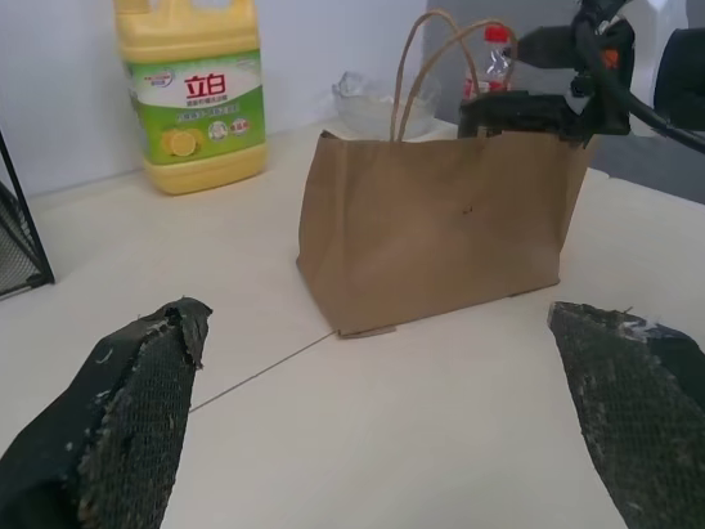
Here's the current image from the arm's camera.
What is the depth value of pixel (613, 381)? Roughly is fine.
81 mm
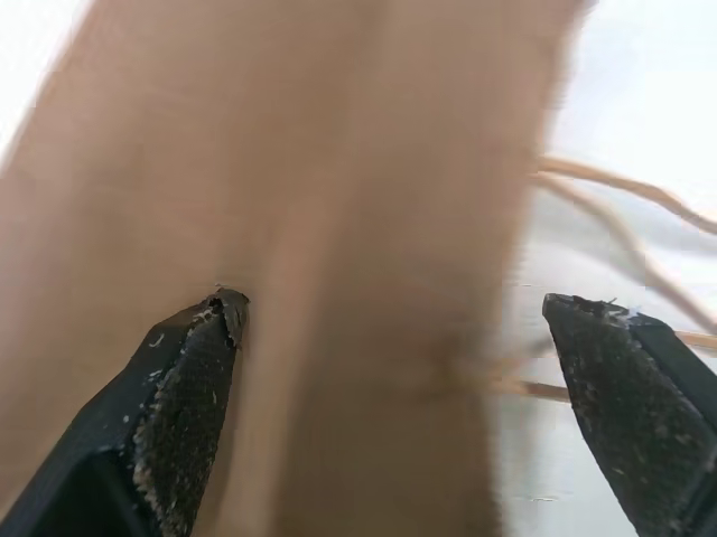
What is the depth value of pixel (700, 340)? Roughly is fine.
133 mm
